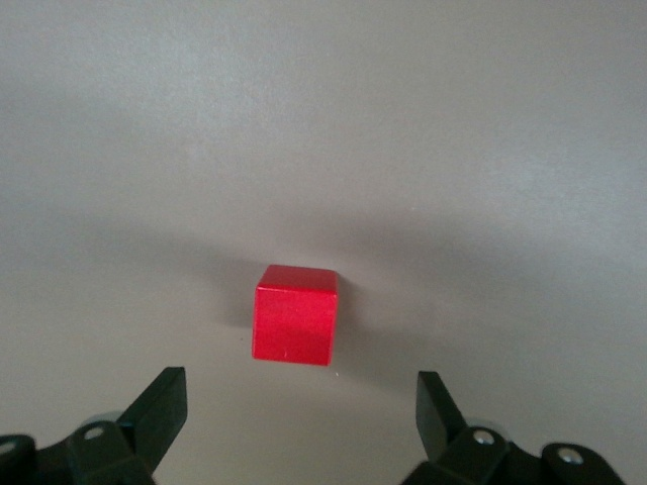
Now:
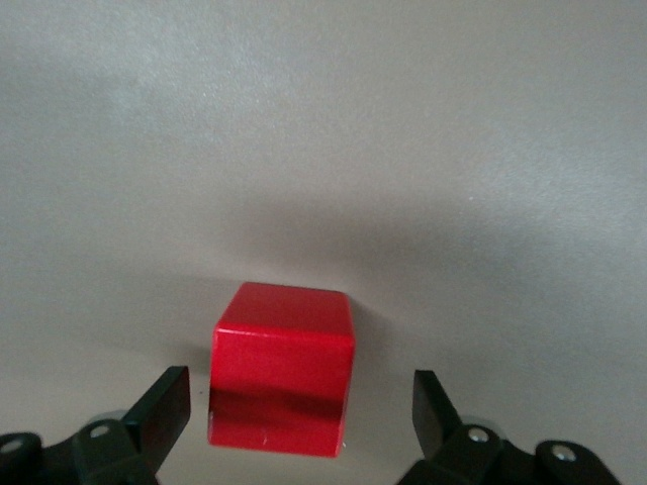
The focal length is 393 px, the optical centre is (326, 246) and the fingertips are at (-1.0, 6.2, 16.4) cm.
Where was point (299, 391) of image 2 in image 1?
[305, 324]
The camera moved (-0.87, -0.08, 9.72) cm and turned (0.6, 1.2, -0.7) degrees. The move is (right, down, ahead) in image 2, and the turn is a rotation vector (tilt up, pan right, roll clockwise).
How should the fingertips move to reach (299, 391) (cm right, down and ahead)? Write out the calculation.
Same point in image 1: (305, 324)
Lens distortion: small
Corrected for the turn = (305, 324) rotated by (-0.6, -1.2, 0.7) degrees = (296, 328)
Parallax in y = 328 - 391 = -63 px
Pixels from centre = 328 - 246 = 82 px
Depth = (focal length * move down - pixels from centre * move ahead) / parallax = (393 * (-0.08) - 82 * 9.72) / (-63) = (-31.44 - 797.04) / (-63) = -828.48 / (-63) = 13.2 cm
Right of the camera = (x - centre x) * depth / focal length = (299 - 326) * 13.2 / 393 = -0.9 cm
Down from the camera = (y - centre y) * depth / focal length = (391 - 246) * 13.2 / 393 = 4.9 cm
From the fingertips = (right, down, depth) - fingertips = (-0.9, 4.9, 13.2) - (-1.0, 6.2, 16.4) = (0.1, -1.3, -3.2) cm
Between the fingers? maybe
